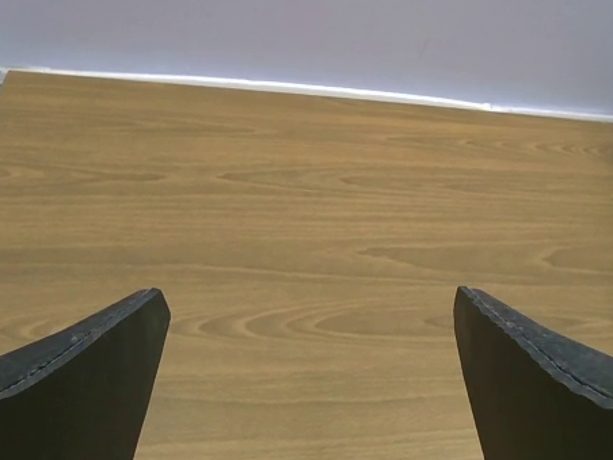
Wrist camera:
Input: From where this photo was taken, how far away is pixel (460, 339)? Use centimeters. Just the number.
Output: 14
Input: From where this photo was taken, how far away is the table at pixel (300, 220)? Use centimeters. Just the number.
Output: 50
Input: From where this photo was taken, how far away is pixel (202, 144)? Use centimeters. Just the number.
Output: 55
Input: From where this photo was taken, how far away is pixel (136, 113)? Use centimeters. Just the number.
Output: 57
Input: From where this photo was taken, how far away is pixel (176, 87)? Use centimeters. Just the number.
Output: 61
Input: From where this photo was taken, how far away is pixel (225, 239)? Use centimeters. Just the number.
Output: 48
